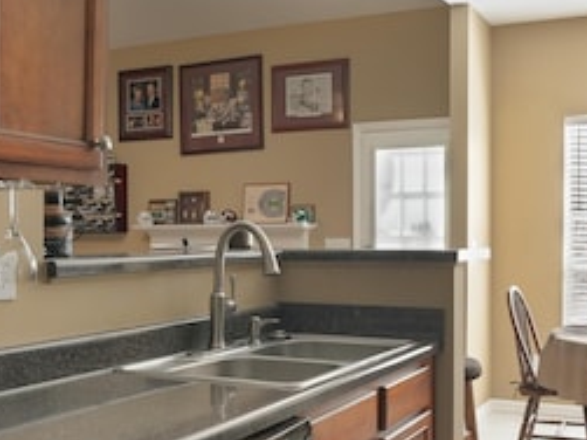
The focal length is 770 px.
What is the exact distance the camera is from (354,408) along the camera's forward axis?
2.00 metres

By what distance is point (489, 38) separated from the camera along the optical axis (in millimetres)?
5494

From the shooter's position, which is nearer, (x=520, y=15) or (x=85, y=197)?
(x=520, y=15)

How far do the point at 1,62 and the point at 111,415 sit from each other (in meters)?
0.74

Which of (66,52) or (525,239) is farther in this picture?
(525,239)

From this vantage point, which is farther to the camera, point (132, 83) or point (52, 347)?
point (132, 83)

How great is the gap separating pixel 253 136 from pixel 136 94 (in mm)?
1162

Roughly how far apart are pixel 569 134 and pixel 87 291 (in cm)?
412

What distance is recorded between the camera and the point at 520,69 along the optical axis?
5.41 meters

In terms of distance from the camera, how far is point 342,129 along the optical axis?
213 inches

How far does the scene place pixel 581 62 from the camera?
17.1 ft

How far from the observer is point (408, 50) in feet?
17.0

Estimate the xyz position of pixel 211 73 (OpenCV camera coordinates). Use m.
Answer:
(-0.61, -1.11, 5.93)

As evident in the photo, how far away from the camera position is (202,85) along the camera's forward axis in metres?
5.98

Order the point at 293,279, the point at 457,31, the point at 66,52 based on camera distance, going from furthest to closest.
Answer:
the point at 457,31 > the point at 293,279 > the point at 66,52

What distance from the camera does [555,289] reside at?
5282 millimetres

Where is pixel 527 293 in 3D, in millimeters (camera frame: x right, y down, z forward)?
(1685, 528, 5360)

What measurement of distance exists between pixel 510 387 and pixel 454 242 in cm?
130

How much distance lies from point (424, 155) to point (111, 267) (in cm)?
343

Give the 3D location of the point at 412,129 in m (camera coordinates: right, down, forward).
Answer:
(0.82, -0.61, 5.17)

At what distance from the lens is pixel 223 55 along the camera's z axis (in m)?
5.88

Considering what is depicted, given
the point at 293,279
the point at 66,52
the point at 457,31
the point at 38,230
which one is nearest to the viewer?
the point at 66,52

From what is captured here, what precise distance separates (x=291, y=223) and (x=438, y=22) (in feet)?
5.63
